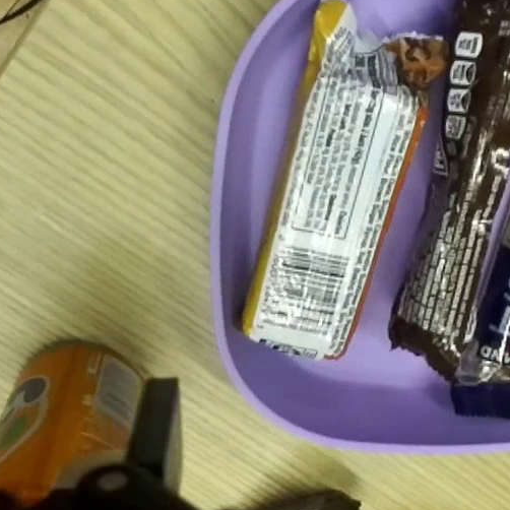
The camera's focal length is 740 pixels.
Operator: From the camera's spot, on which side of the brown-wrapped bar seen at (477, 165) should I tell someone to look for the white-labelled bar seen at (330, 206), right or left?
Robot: left
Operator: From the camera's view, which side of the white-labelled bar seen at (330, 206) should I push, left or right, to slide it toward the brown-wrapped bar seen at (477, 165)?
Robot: left
